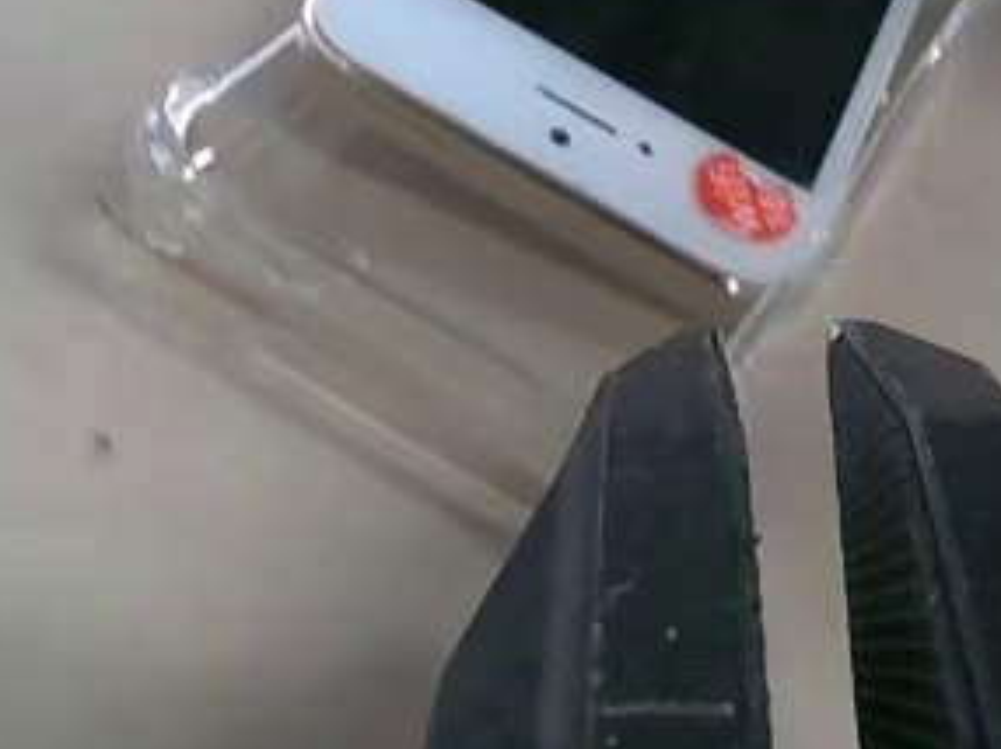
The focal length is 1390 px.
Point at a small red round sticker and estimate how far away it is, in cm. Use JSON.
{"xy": [750, 208], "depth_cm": 14.3}
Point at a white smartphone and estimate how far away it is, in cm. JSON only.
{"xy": [712, 33], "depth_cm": 15.7}
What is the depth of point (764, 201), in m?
0.144
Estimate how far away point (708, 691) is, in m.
0.061
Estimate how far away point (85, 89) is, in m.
0.131
